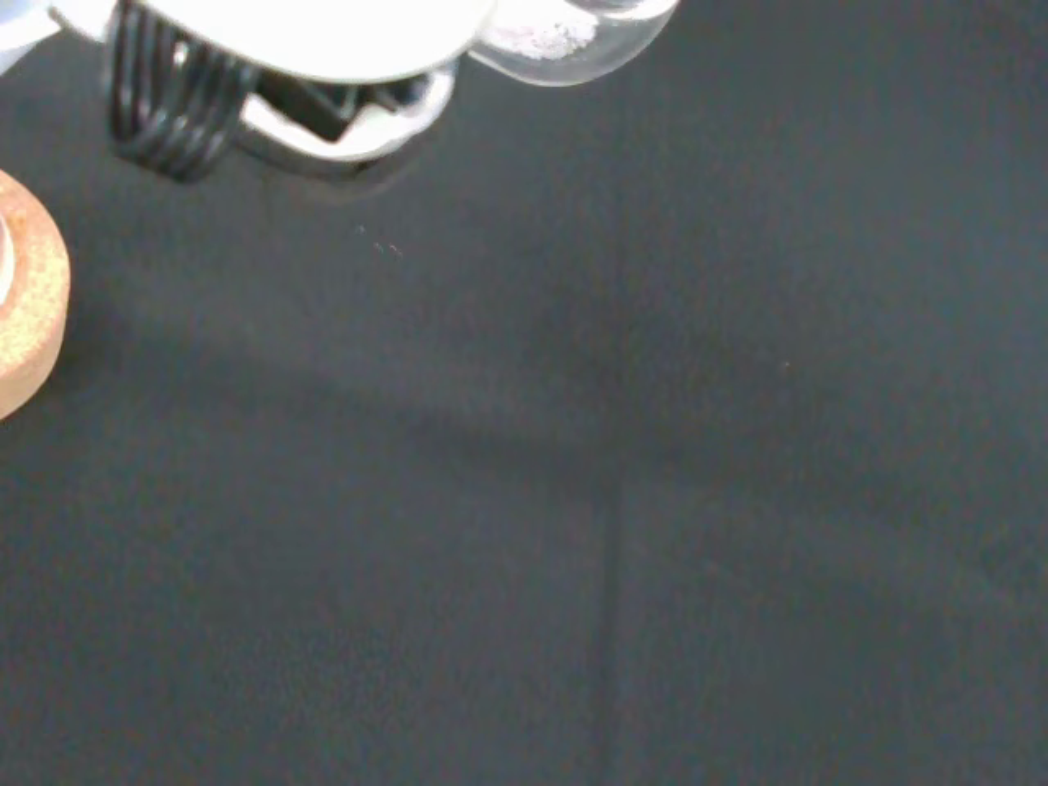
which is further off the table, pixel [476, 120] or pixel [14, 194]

Pixel [14, 194]

